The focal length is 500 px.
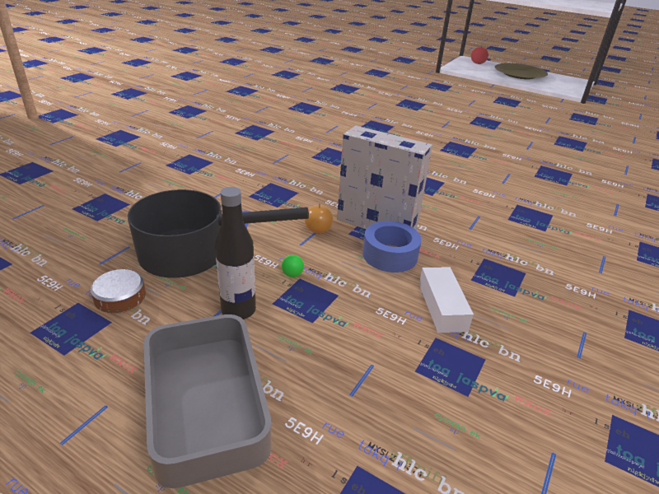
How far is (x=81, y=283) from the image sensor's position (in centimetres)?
89.8

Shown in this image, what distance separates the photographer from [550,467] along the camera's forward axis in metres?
0.651

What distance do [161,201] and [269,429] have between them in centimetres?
56.5

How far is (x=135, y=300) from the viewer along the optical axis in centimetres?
84.4

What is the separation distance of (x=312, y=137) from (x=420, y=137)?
13.23 inches

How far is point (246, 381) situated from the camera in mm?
734

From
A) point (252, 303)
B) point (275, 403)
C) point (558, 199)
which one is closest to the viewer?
point (275, 403)

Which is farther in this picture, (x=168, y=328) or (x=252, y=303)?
(x=252, y=303)

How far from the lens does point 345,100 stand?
5.861ft

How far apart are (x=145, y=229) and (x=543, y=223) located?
88.2 centimetres

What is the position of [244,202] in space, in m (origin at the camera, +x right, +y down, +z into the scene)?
(-0.199, -0.103, 1.162)

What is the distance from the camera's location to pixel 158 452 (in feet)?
2.083

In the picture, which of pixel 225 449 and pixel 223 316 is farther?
pixel 223 316

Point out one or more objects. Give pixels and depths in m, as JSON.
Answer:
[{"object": "bin", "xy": [203, 401], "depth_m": 0.702}, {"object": "can", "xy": [118, 291], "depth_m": 0.834}, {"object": "box", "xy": [381, 178], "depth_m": 1.013}, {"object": "ball", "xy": [292, 266], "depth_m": 0.918}]

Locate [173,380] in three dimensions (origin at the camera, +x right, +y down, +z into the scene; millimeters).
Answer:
(-228, 196, 728)

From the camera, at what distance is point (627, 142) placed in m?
1.602

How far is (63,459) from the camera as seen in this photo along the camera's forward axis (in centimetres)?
62.4

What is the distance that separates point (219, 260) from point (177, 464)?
12.14 inches
